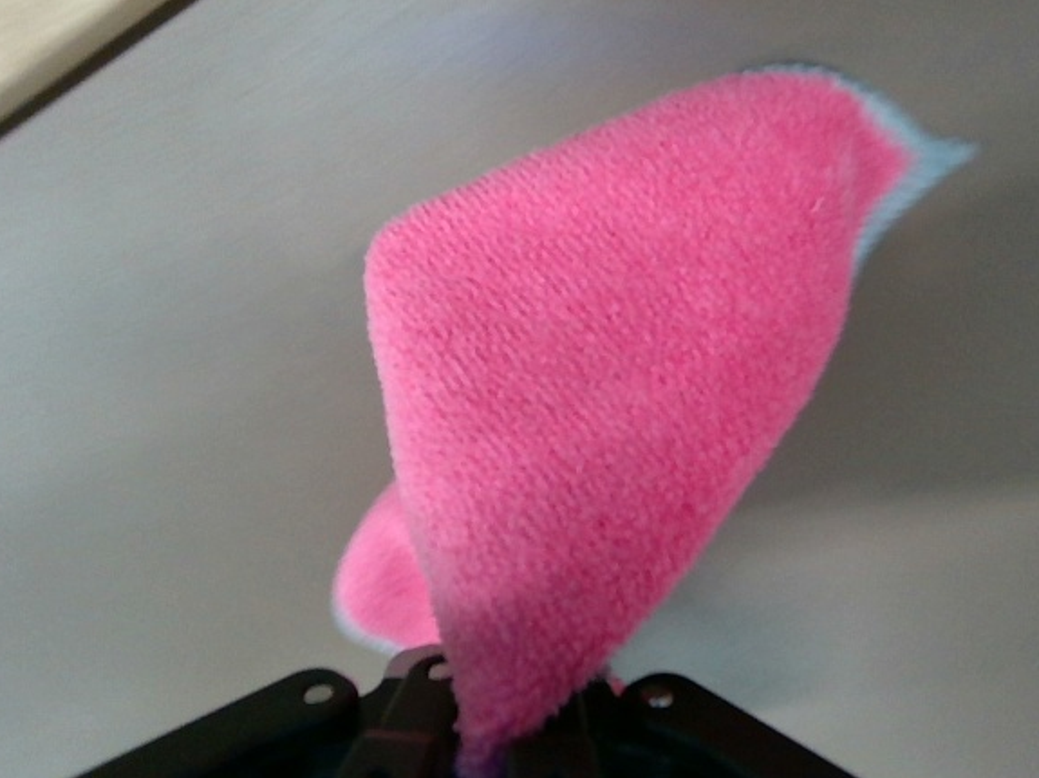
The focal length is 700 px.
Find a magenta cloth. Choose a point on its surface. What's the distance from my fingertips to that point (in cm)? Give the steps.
Where the fingertips would meet: at (513, 618), depth ≈ 16.4 cm
Magenta cloth: at (609, 320), depth ≈ 11.9 cm
Forward = object depth - fingertip depth = 11.9 - 16.4 = -4.5 cm
Right of the fingertips ≈ 1.9 cm
Down from the fingertips ≈ -6.7 cm
Straight-line distance = sqrt(forward^2 + right^2 + down^2) = sqrt((-4.5)^2 + 1.9^2 + (-6.7)^2) = 8.3 cm
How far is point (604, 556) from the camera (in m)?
0.110
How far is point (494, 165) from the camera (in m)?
0.156
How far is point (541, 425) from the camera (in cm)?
11.4
